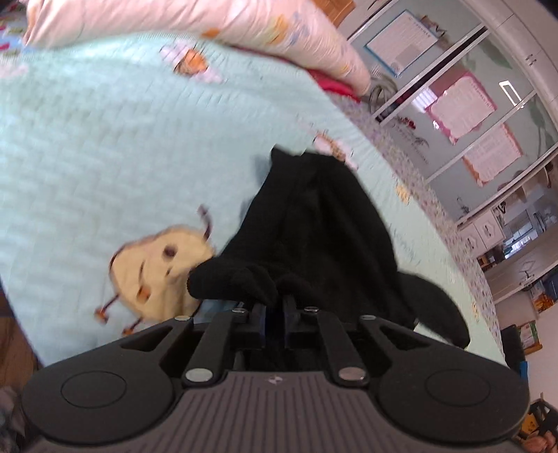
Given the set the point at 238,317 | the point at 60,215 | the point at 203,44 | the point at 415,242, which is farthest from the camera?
the point at 415,242

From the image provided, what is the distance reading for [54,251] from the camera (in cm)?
13.2

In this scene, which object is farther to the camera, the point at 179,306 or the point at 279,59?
the point at 279,59

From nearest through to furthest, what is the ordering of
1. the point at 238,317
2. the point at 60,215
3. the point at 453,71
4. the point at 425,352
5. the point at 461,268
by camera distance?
the point at 425,352 < the point at 238,317 < the point at 60,215 < the point at 461,268 < the point at 453,71

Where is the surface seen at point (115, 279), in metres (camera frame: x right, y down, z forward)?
(-0.110, 0.029, 0.154)

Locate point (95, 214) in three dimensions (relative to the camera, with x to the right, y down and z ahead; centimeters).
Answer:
(-13.8, -1.8, 16.6)

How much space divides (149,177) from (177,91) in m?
0.17

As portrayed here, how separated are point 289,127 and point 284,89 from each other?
0.672 ft

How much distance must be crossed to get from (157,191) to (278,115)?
12.45 inches

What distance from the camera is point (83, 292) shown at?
5.30 inches

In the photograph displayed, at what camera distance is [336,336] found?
0.260 ft

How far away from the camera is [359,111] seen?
117.3cm

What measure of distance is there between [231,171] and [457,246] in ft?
4.06

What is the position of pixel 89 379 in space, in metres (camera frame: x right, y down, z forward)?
(-0.049, 0.038, 0.048)

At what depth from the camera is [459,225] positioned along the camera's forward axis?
2101mm

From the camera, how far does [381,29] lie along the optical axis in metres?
1.62

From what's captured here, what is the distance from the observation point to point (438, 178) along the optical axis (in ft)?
6.68

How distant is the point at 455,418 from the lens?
3.6 cm

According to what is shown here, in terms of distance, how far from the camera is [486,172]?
175.5 cm

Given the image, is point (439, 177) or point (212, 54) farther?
point (439, 177)

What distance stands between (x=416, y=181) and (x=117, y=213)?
124.3 cm

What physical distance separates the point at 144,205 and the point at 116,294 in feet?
0.27
